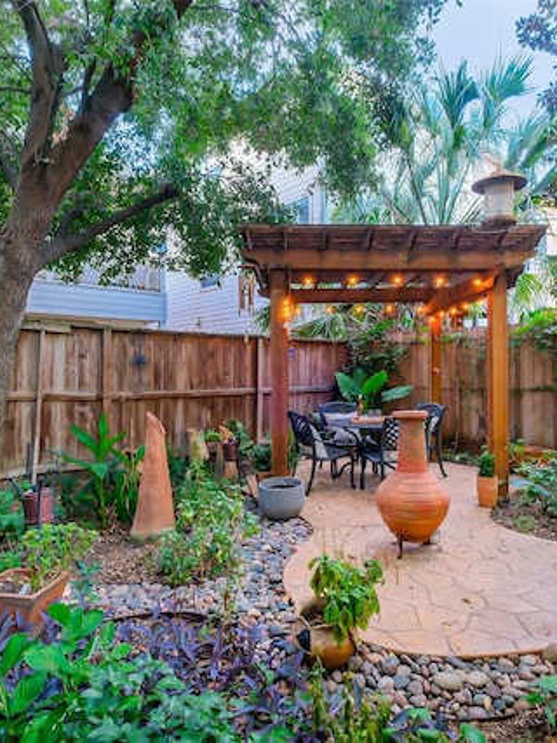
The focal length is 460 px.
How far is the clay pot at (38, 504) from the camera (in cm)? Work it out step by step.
Edges: (35, 487), (35, 526)
Actual size ≈ 29.5 cm
Apparent size = 526 − 487 = 39 px
Distance = focal length × actual size / apparent size = 460 × 29.5 / 39 = 347.9 cm
